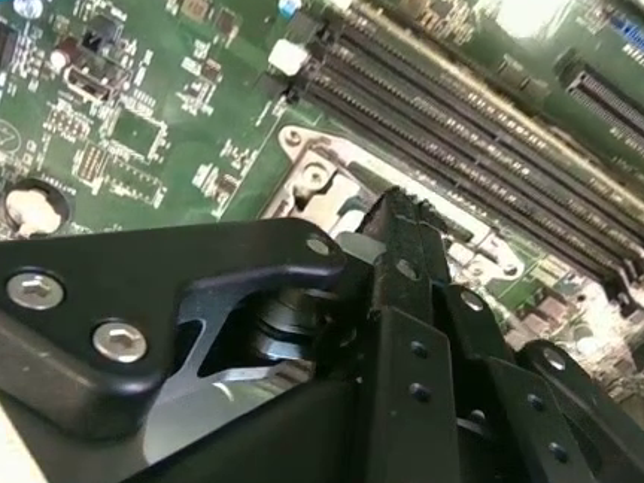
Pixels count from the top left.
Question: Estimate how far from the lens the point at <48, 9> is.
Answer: Close to 185mm.

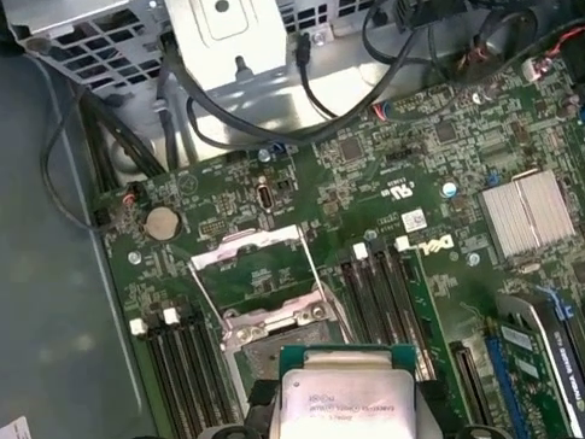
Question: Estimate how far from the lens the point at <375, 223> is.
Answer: Close to 287mm.

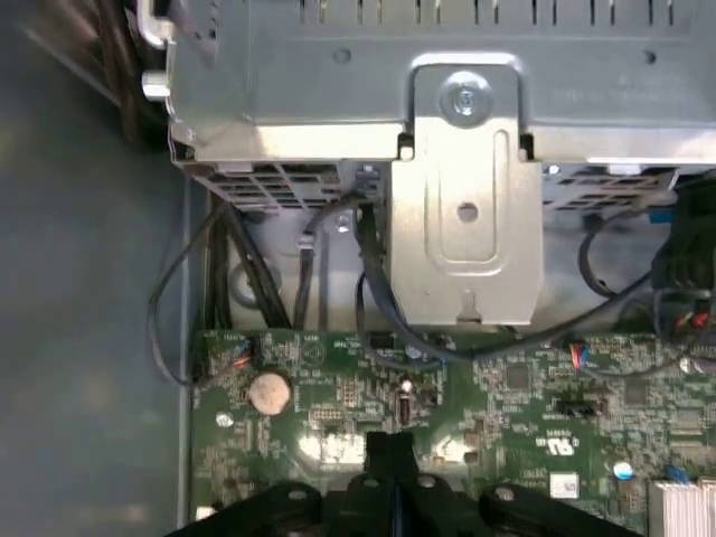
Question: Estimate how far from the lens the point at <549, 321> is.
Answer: Close to 233mm.

